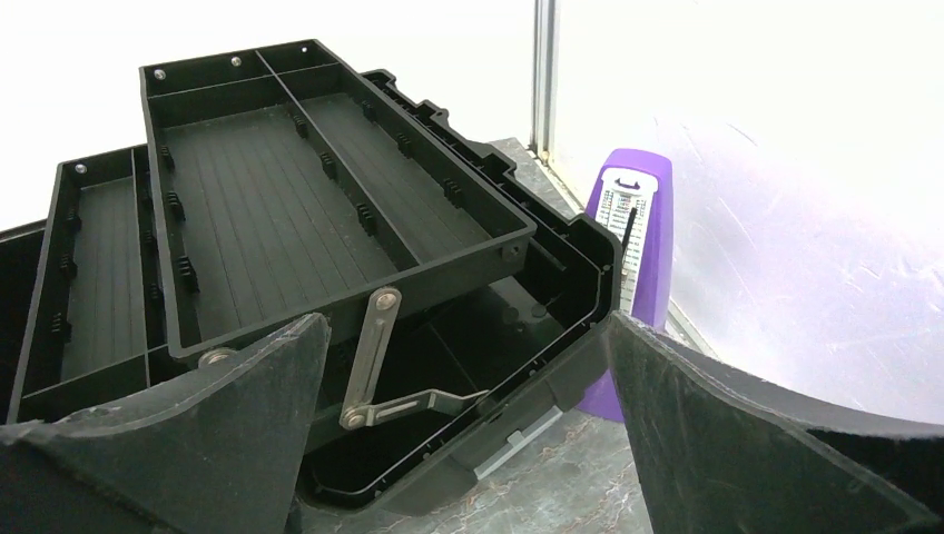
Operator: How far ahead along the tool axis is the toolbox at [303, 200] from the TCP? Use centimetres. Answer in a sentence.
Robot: Only counting the approach direction, the toolbox at [303, 200] is forward of the fingertip plane by 13.1 centimetres.
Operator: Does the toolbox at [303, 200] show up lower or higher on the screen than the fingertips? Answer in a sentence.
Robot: In the shot, the toolbox at [303, 200] appears higher than the fingertips.
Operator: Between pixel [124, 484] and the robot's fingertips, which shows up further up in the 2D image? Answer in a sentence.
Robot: The robot's fingertips are further up in the 2D image.
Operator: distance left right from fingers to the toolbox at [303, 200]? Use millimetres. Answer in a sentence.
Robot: Measured left/right from the fingertips, the toolbox at [303, 200] sits 98 millimetres to the left.
